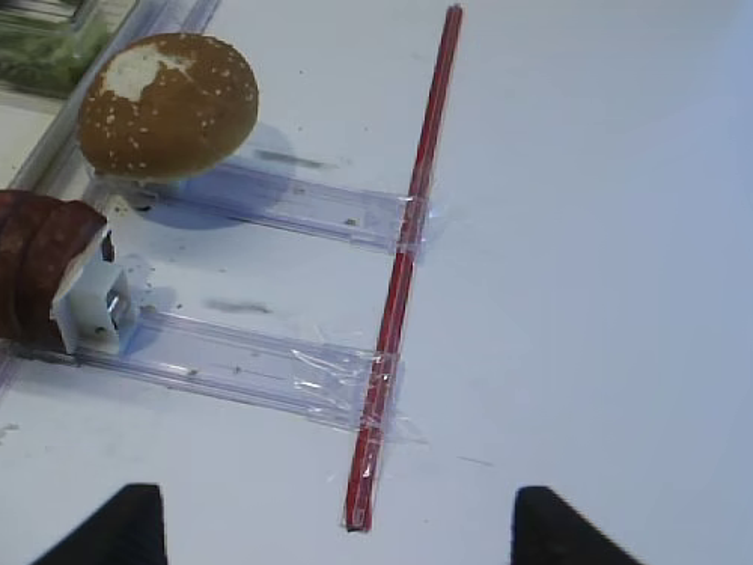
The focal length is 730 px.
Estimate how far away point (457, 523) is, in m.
0.302
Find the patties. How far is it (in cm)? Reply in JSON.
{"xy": [21, 271], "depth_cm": 29.1}
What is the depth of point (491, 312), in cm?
36.9
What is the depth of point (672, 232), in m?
0.413
